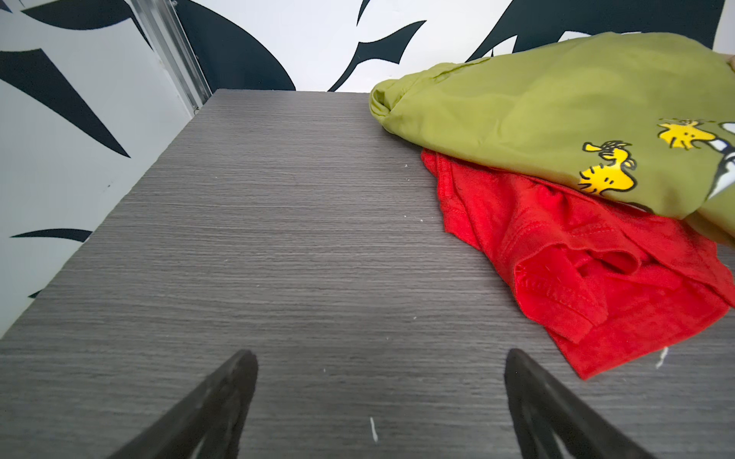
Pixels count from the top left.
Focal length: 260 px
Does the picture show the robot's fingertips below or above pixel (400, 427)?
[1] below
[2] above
2
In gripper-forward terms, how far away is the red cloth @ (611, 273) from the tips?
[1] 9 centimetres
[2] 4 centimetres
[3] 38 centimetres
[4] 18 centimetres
1
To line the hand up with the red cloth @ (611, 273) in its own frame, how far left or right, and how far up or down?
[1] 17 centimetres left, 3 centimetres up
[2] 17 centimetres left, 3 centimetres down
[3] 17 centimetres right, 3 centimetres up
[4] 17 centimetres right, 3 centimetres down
4
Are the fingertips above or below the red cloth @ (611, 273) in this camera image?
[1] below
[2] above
1
